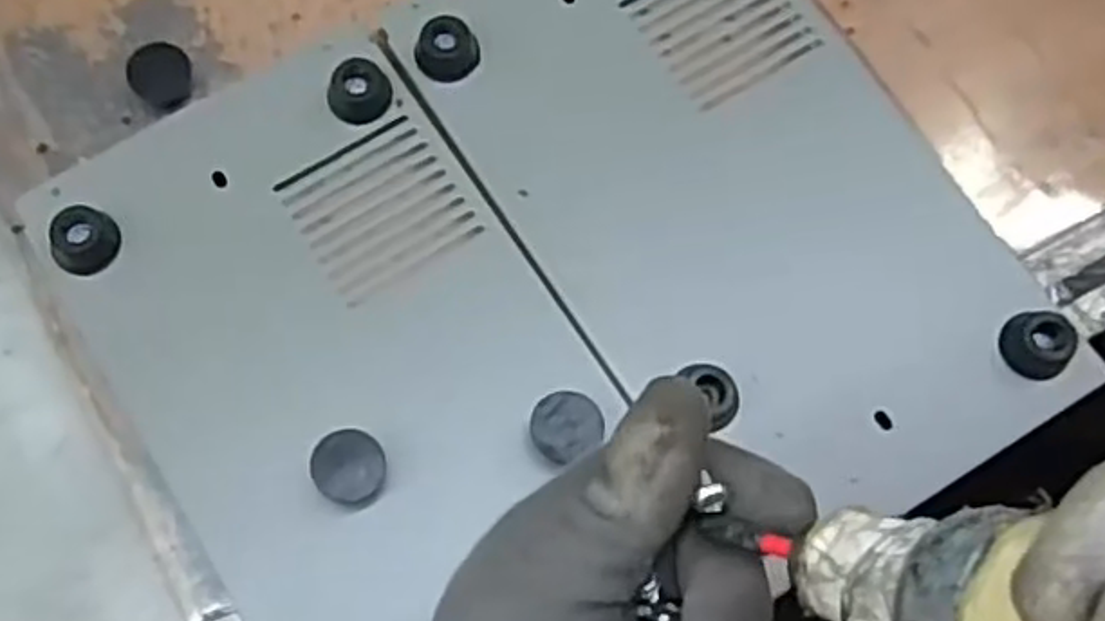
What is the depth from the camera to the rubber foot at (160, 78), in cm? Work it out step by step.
Edges: (160, 41), (160, 115)
True size across the line of sight ≈ 3.0 cm
Apparent size = 115 − 41 = 74 px
Focal length ≈ 1060 px
Depth = focal length × true size / apparent size = 1060 × 3.0 / 74 = 43.0 cm
